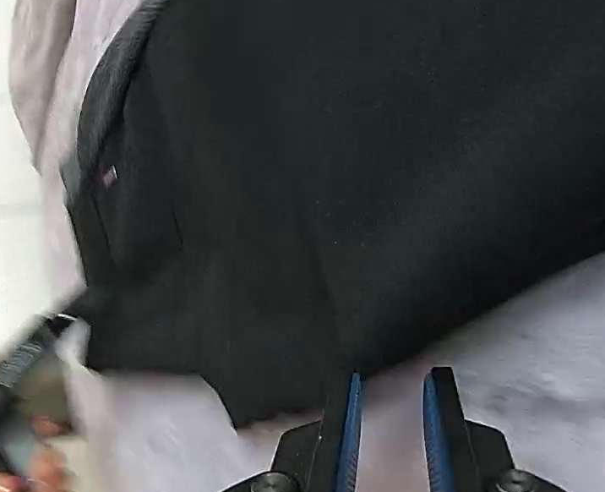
sensor-to-pants at 484,58 distance: 10.9 cm
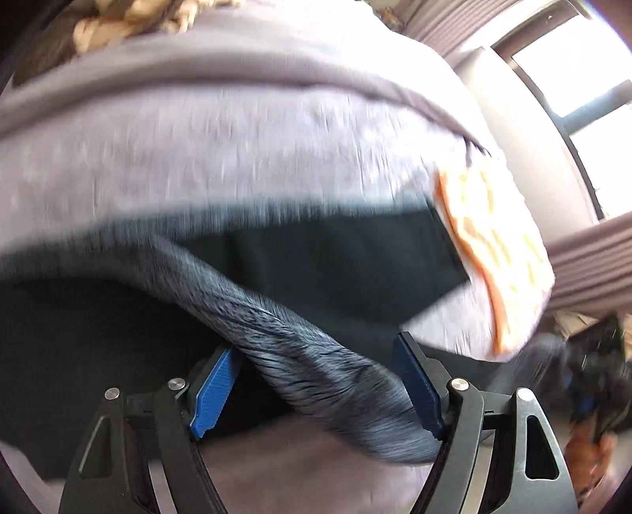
sensor-to-surface at 526,245 distance: 41.9 cm
